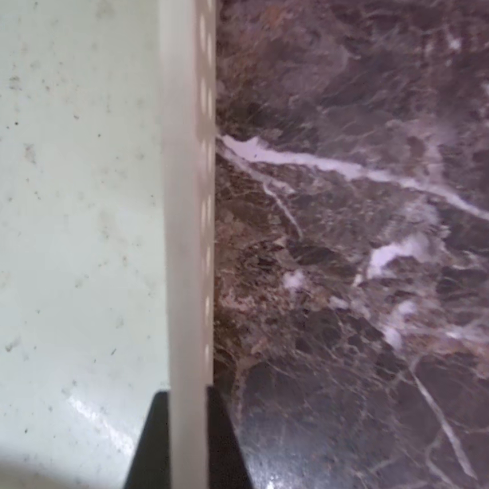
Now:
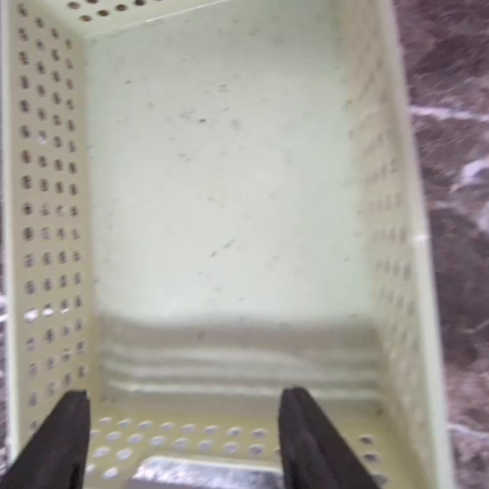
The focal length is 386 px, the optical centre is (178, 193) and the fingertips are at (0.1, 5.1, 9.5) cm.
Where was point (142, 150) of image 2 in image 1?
out of view
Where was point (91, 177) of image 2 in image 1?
out of view
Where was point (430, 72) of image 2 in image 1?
[339, 105]
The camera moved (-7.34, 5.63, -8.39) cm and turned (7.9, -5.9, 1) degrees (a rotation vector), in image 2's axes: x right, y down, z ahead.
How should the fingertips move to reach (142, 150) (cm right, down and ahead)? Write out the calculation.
Match in image 1: out of view, so can't triangulate
Depth by eye ~ 28.9 cm
Right of the camera ~ -2.7 cm
Down from the camera ~ -3.0 cm
Offset = (right, down, depth) - fingertips = (-2.7, -3.0, 28.9) - (0.1, 5.1, 9.5) = (-2.8, -8.1, 19.4) cm
Between the fingers? no
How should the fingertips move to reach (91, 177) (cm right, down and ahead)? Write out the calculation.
Match in image 1: out of view, so can't triangulate
Depth by eye ~ 30.1 cm
Right of the camera = (x - centre x) * depth / focal length = (91 - 178) * 30.1 / 386 = -6.8 cm
Down from the camera = (y - centre y) * depth / focal length = (177 - 193) * 30.1 / 386 = -1.2 cm
Offset = (right, down, depth) - fingertips = (-6.8, -1.2, 30.1) - (0.1, 5.1, 9.5) = (-6.9, -6.3, 20.6) cm
Between the fingers? no
